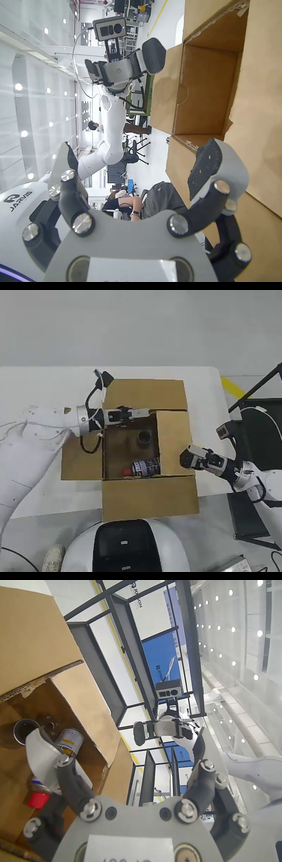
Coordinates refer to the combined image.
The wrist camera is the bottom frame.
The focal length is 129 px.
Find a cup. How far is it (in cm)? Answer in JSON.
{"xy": [25, 730], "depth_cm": 23.4}
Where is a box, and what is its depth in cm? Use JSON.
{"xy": [15, 633], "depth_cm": 15.0}
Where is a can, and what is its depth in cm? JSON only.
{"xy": [69, 741], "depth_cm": 32.6}
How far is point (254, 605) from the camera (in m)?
3.18
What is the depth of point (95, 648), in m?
1.00
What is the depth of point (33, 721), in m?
0.24
